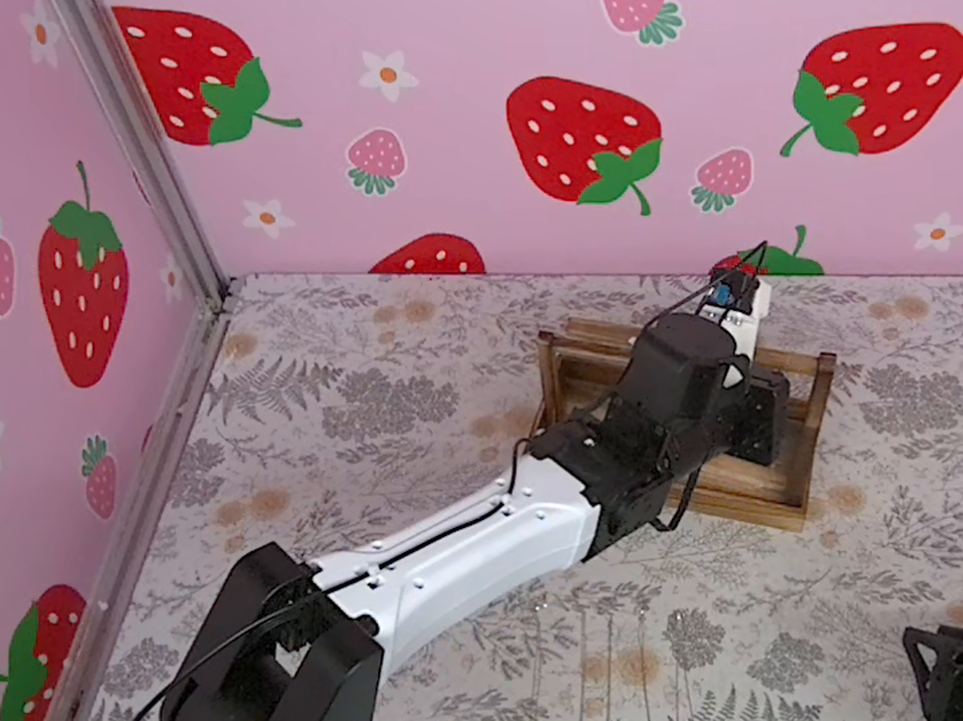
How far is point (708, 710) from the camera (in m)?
0.893
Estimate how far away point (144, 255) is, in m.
1.121
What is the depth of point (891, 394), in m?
1.132
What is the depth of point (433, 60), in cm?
104.6
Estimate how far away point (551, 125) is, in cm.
110.9
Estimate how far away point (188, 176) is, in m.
1.139
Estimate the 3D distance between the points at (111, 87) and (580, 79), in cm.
48.5
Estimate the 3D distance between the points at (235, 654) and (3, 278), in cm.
57.1
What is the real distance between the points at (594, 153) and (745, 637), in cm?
56.5
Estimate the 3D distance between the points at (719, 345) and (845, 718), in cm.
42.9
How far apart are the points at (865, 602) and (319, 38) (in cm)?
80.3
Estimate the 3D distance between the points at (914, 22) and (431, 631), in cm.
81.2
